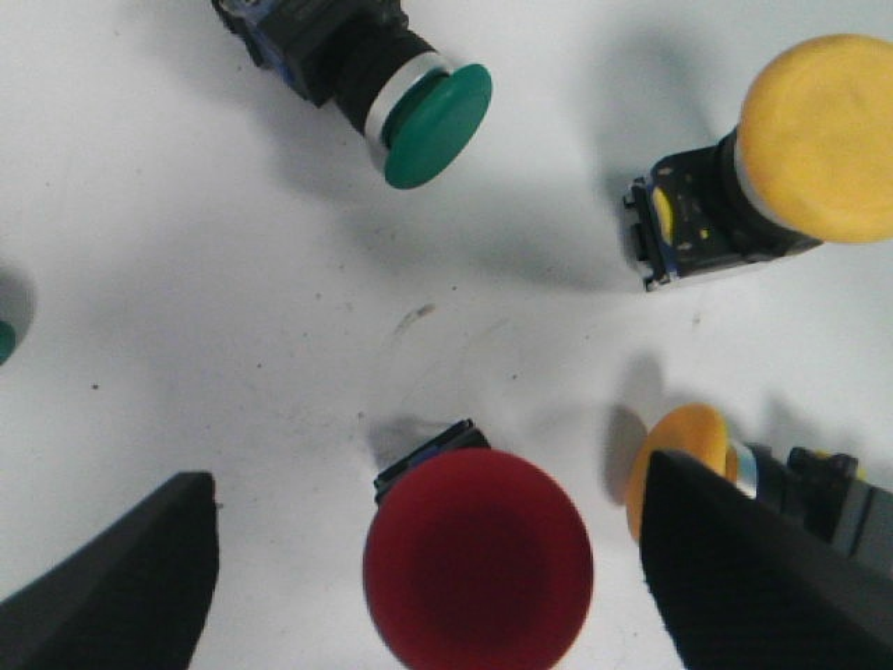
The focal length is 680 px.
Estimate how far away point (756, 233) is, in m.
0.152
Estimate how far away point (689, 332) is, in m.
0.196
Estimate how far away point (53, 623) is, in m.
0.066
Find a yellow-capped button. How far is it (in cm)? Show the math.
Pixel: (816, 115)
Opposite edges: (815, 39), (815, 236)
Apparent span = 236 − 39 = 197 px
Actual span ≈ 3.8 cm
Depth = focal length × actual span / apparent span = 680 × 3.8 / 197 = 13.1 cm
